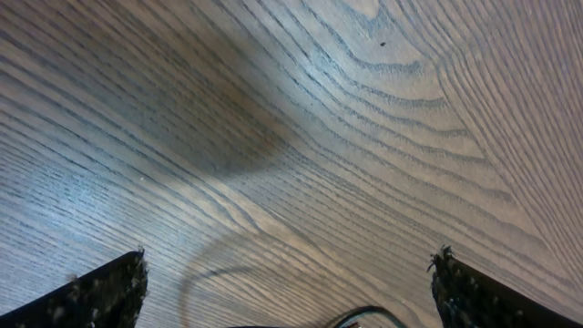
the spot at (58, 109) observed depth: 0.132 m
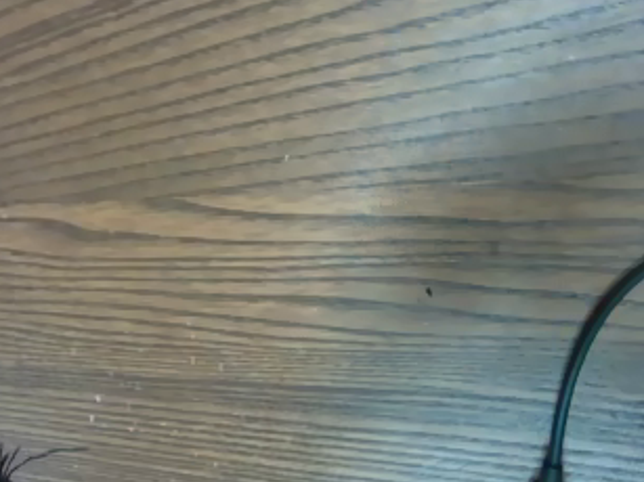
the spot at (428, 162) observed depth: 0.225 m
